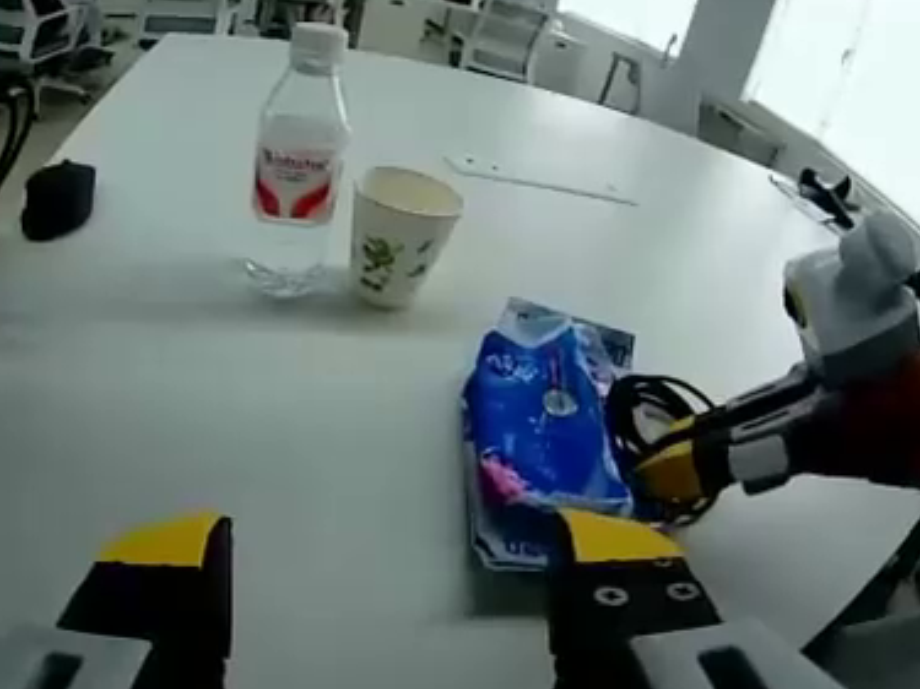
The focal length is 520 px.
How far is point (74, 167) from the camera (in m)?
0.368
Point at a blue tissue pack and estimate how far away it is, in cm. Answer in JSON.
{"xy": [536, 442], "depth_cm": 26.3}
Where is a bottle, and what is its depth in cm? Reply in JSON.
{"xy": [302, 138], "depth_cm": 27.6}
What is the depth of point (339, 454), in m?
0.258
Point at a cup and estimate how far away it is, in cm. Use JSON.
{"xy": [410, 246], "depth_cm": 32.4}
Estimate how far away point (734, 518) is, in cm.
26.5
